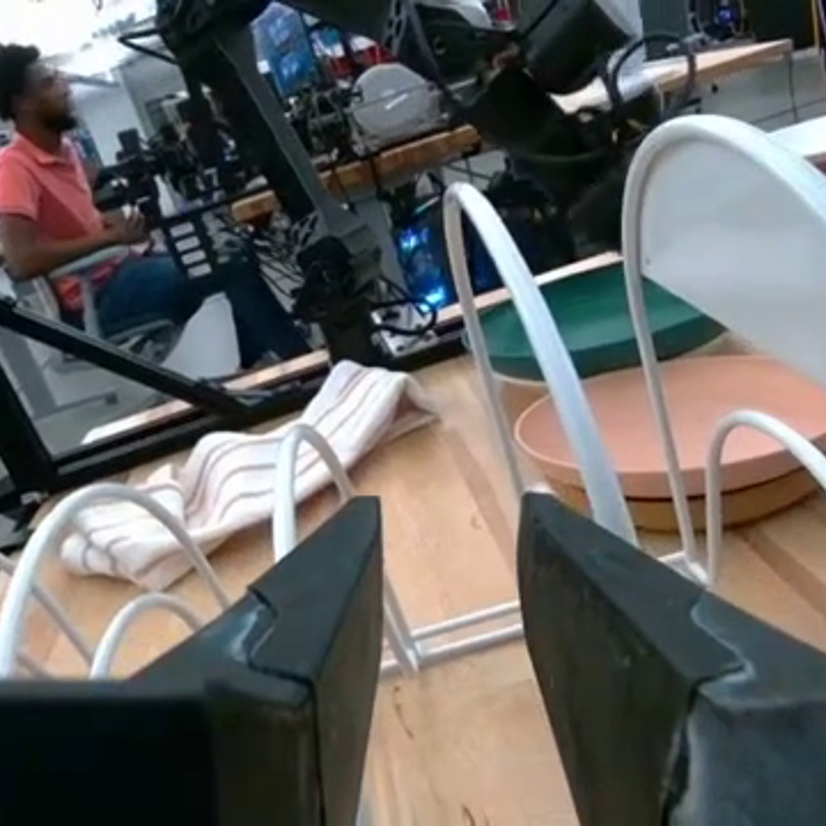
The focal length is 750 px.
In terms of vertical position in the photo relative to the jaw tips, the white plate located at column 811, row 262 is further up.
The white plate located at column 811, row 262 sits 9.6cm from the gripper's fingertips.
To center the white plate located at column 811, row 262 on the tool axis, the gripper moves 7.4cm right and 3.2cm up.
